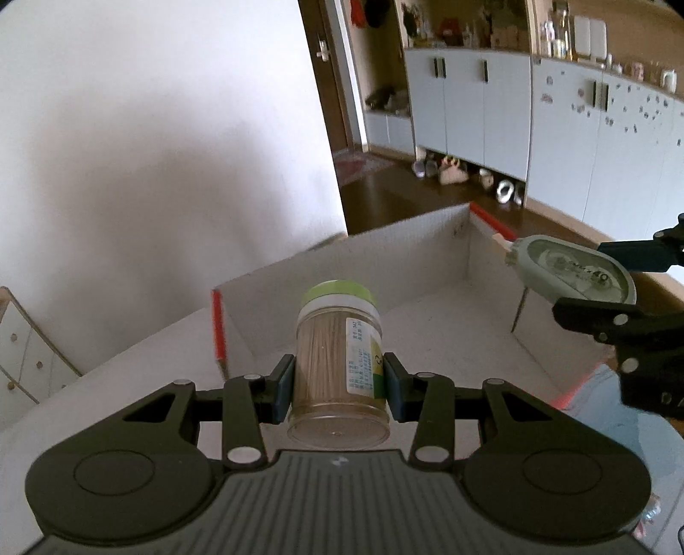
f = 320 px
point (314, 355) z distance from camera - 0.116 meters
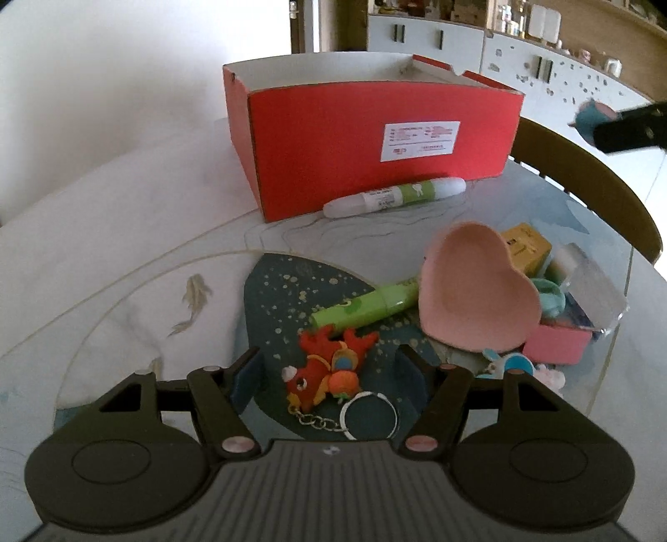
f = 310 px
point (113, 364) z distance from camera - 0.152 meters
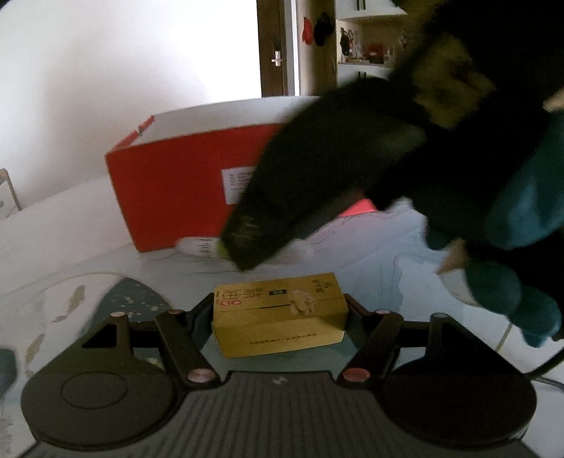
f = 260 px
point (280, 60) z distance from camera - 2.422 meters
